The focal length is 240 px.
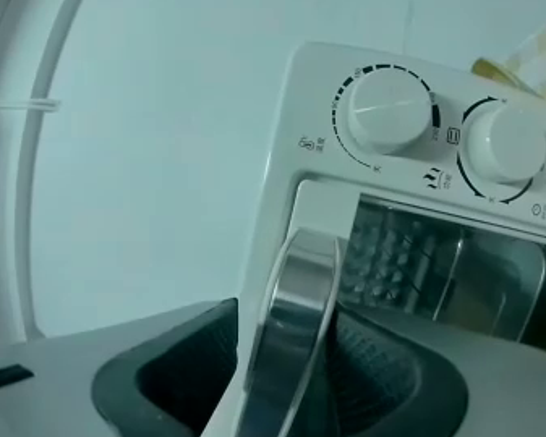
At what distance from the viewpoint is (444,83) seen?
3.79 inches

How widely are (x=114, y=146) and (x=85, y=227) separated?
284mm

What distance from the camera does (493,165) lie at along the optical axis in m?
0.088

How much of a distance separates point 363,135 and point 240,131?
1.508 ft

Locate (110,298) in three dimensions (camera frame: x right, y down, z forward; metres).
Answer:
(-0.501, 0.262, 0.685)

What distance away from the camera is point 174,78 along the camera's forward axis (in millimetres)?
544

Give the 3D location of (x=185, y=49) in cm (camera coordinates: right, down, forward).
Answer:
(-23.3, -43.4, 52.6)

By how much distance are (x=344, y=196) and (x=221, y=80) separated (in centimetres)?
52.6

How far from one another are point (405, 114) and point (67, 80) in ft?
3.554

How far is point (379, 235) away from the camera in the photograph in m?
0.344

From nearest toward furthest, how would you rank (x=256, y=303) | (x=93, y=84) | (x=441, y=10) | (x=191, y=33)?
(x=256, y=303), (x=441, y=10), (x=191, y=33), (x=93, y=84)

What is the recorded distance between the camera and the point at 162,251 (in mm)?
610

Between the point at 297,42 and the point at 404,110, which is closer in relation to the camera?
the point at 404,110

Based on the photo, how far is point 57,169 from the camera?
0.695 m

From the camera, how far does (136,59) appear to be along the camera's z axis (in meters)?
0.567

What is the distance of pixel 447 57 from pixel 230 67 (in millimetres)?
488

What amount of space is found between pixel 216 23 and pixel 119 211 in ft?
1.885

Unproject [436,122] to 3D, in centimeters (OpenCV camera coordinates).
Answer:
(8.0, -4.5, 10.0)

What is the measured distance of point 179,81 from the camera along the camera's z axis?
54.1cm

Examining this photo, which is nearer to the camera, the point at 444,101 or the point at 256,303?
the point at 444,101

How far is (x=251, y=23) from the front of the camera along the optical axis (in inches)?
18.73

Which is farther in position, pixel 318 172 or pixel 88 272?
pixel 88 272

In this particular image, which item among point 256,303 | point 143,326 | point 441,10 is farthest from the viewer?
point 441,10
